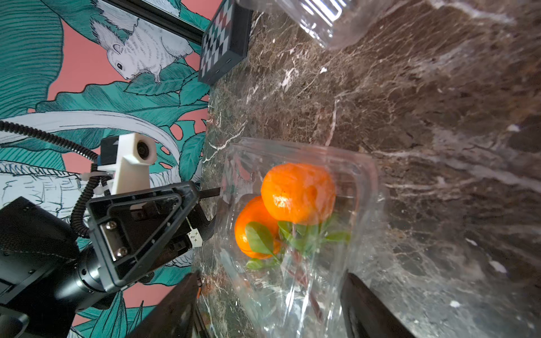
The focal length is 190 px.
Operator: gripper pushed 8.9 inches where it points... still short of the black-and-white chessboard seen at (224, 48)? Answer yes or no.
Robot: Yes.
Operator: left or right of the gripper, the black-and-white chessboard seen at (224, 48)?
Robot: Left.
